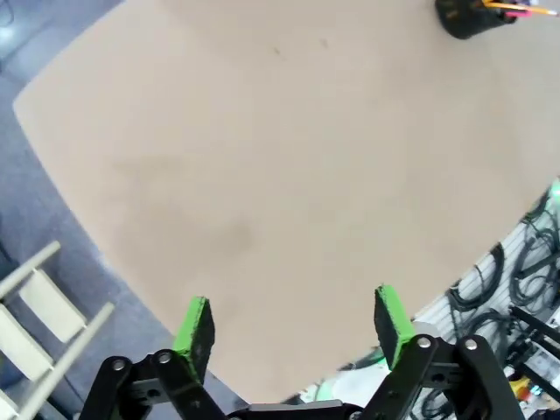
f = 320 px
### Can you tell how far the pen holder located at (465, 17) is from the camera? Give it in m. Reply in plain English.
The camera is 0.305 m from the pen holder located at (465, 17).

### The spot at (204, 142) or the spot at (261, 293), which one's closer? Reply in plain English.
The spot at (204, 142), I think.

### How far does the camera sit from the spot at (197, 68)? Give it in m. Reply in plain English.
The camera is 0.330 m from the spot at (197, 68).

### how far away is the spot at (107, 310) from the camera in this shot
Give it in m. Reply in plain English.
The spot at (107, 310) sits about 1.171 m away.

### distance camera the spot at (98, 261)
Give it in m. Reply in plain English.
1.201 m from the camera.

### What is the distance between the camera and the spot at (255, 74)? Give it in m. Reply in plain English.
Roughly 0.341 m from the viewpoint.

